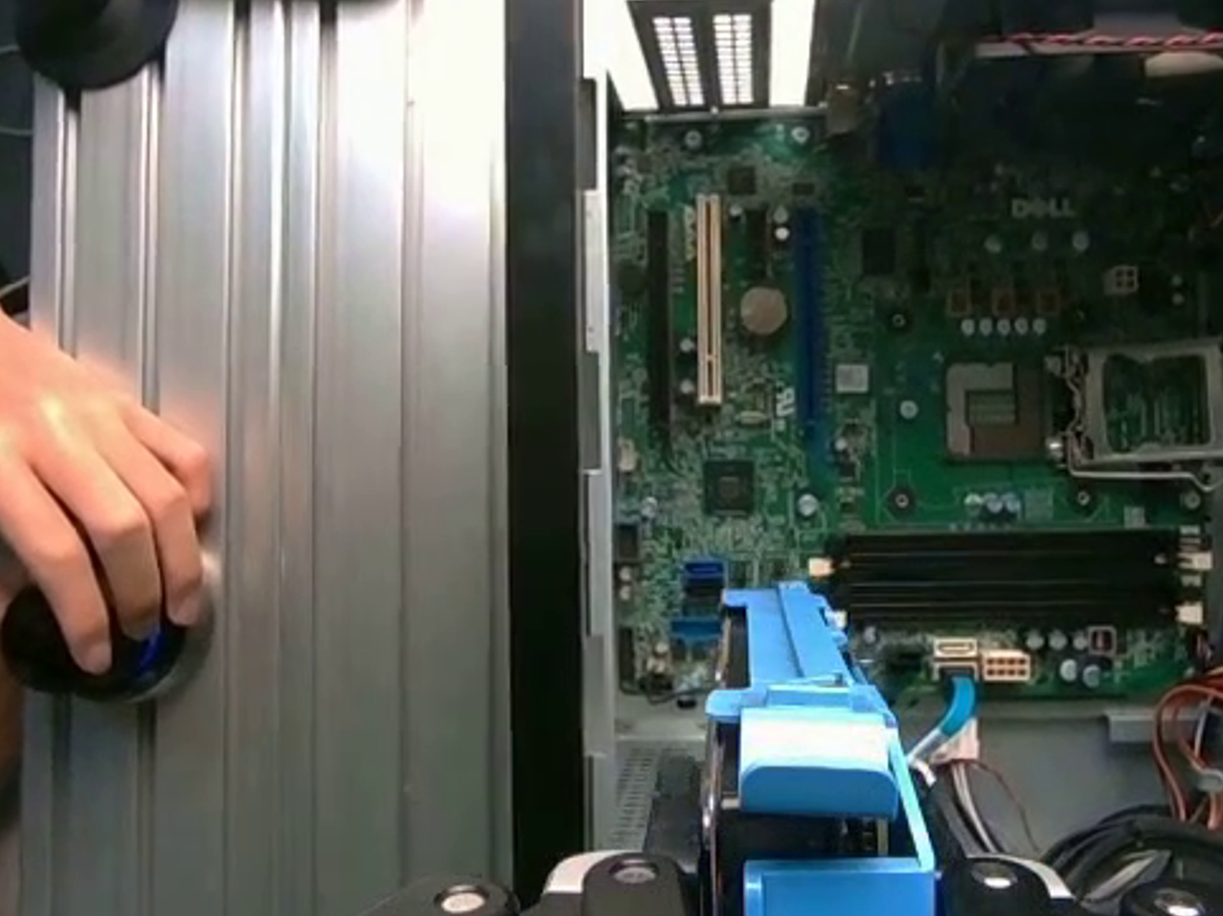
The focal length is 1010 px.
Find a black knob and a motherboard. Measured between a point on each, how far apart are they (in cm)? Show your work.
Black knob: at (41, 660), depth ≈ 39.5 cm
Motherboard: at (924, 394), depth ≈ 41.6 cm
Difference in the image plane ≈ 37.0 cm
Depth difference = 41.6 - 39.5 = 2.1 cm
Distance = √(difference in the image plane² + depth difference²) = √(37.0² + 2.1²) = 37.1 cm
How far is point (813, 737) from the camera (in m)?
0.126
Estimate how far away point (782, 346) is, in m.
0.419
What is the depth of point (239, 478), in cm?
44.7
